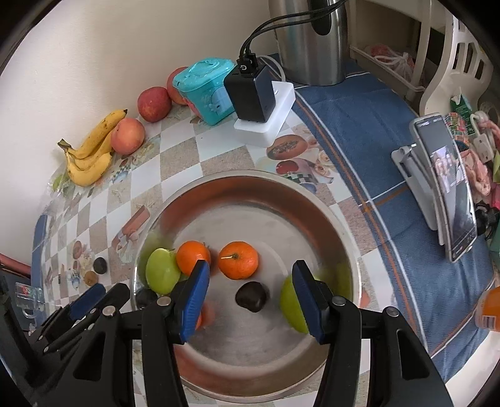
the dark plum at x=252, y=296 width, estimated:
2.8 cm
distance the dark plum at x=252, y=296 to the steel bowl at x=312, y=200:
9.9 cm
